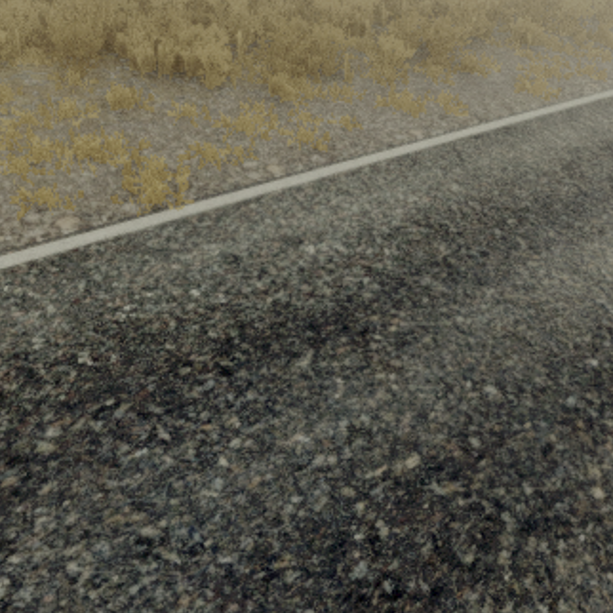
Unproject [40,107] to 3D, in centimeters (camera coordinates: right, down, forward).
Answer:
(-285, -213, 675)

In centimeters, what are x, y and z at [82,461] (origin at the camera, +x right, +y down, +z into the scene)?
(-135, 95, 371)

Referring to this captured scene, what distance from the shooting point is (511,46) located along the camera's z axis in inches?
448

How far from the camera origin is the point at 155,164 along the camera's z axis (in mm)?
6156

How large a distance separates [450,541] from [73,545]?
2.21 meters

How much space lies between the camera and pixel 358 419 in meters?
4.28

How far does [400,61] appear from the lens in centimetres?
927

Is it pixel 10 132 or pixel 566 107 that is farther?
pixel 566 107

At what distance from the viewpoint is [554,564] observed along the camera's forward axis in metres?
3.73

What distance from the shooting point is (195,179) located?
6.44 m

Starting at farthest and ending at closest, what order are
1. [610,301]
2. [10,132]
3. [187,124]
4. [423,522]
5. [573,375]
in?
[187,124] > [10,132] > [610,301] > [573,375] > [423,522]

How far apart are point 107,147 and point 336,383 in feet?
12.5

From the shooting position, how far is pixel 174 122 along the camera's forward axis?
7.23 metres

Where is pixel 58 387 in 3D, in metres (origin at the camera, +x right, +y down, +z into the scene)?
(-1.64, 0.55, 4.08)

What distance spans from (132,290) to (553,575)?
3624mm

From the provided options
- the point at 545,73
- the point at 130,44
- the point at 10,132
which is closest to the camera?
the point at 10,132

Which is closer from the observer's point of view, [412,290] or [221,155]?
[412,290]

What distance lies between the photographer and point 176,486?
368cm

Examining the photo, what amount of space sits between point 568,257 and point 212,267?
3.66 metres

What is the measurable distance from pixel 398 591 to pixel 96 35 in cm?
699

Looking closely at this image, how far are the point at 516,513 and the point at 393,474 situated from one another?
33.7 inches

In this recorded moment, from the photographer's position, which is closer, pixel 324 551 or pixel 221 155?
pixel 324 551

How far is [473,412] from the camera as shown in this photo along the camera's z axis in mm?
4507
